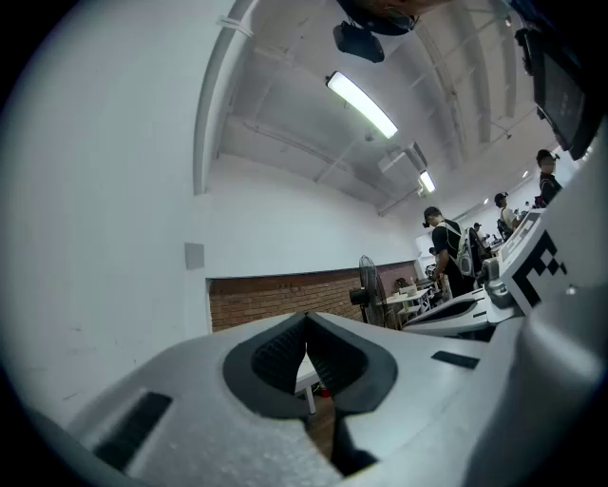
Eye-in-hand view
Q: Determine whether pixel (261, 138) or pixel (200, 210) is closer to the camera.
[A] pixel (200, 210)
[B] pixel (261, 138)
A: A
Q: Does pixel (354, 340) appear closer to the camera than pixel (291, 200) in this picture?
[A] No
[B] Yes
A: B
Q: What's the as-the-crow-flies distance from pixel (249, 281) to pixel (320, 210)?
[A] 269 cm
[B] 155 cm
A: B
